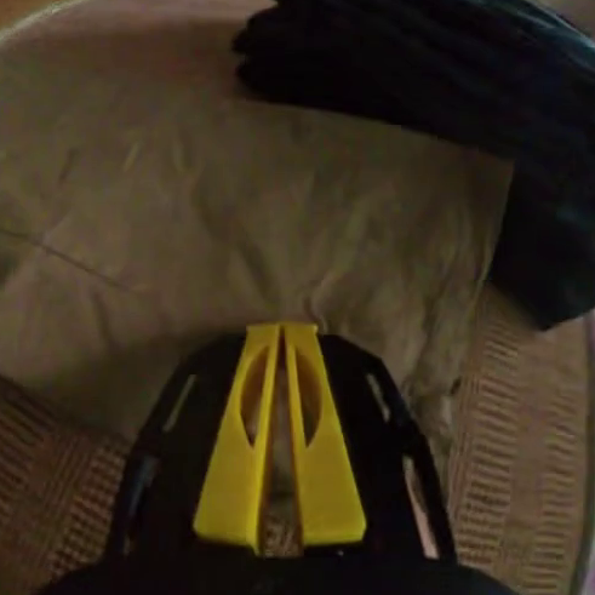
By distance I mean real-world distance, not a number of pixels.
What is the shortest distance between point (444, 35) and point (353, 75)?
0.267 feet

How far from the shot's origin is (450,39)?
0.181m

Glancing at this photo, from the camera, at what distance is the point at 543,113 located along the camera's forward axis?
0.178m

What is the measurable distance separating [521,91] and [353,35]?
13.0cm

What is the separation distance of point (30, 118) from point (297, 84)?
0.253 meters

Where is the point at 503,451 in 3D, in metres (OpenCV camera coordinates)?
(0.119, 0.085, 0.164)

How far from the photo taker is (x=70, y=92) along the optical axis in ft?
0.877

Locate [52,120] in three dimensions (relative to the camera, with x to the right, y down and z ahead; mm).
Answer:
(-219, -166, 243)

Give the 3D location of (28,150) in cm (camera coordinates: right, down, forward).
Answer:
(-22.1, -12.7, 22.0)

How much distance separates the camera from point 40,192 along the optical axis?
19.9cm

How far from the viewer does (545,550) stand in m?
0.134

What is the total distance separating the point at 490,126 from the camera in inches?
8.05

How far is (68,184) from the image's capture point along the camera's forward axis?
0.205 metres

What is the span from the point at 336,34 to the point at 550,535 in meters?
0.377

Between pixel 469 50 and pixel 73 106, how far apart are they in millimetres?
330

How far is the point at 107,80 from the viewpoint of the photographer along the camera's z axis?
0.282 meters

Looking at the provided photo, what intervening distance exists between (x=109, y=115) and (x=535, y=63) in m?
0.325

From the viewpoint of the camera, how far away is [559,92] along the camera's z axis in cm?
16.5
